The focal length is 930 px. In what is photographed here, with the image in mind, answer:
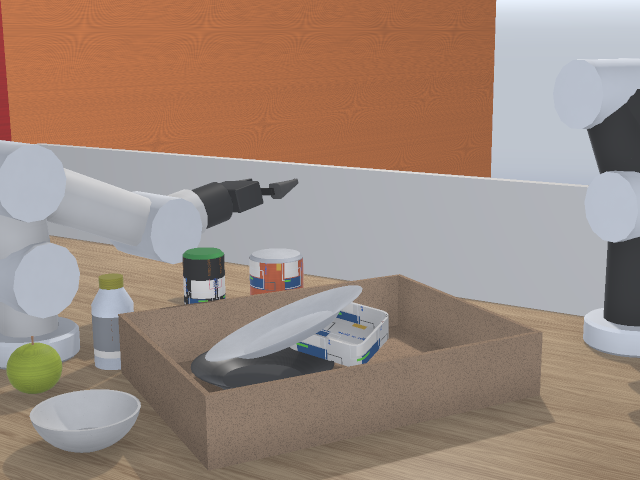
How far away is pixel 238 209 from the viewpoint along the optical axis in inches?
55.33

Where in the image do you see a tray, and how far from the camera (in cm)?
[349,336], 114.1 cm

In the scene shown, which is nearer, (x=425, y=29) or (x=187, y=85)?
(x=187, y=85)

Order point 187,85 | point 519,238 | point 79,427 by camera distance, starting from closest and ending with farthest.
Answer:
1. point 79,427
2. point 519,238
3. point 187,85

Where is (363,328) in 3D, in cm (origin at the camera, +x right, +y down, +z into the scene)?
(5.4, 11.0, 115.5)

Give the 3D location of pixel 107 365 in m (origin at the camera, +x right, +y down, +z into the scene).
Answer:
(-0.262, 0.155, 1.148)

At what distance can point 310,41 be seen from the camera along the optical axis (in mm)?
4977

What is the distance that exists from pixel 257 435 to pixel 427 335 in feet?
1.337

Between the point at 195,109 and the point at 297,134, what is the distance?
0.696 meters

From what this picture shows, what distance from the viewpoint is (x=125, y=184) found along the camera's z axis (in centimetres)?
192.6

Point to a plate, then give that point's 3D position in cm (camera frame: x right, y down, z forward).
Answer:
[284, 325], at (-4.2, 10.2, 110.7)

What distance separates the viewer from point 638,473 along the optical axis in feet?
2.840

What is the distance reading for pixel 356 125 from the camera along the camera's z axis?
209.51 inches

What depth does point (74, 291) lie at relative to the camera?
1184mm

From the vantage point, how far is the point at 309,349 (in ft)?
3.650

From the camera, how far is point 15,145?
111.0 cm

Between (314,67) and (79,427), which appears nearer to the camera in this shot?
(79,427)

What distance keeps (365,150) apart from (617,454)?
4.559m

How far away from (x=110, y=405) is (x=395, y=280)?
0.467m
